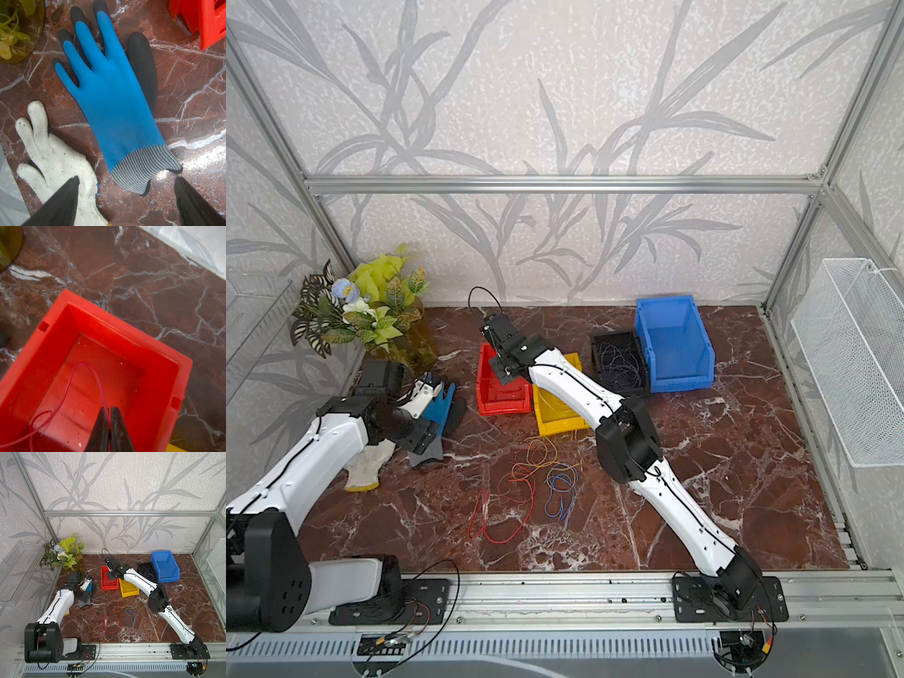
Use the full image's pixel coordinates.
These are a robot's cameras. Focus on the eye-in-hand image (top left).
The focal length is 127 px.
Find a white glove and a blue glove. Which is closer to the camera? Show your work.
White glove: pixel (55, 156), depth ≈ 19.0 cm
Blue glove: pixel (112, 94), depth ≈ 15.1 cm
Comparison: 15.1 < 19.0
Answer: blue glove
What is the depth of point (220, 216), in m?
0.060
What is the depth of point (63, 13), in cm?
18.5
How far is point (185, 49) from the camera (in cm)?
15.6
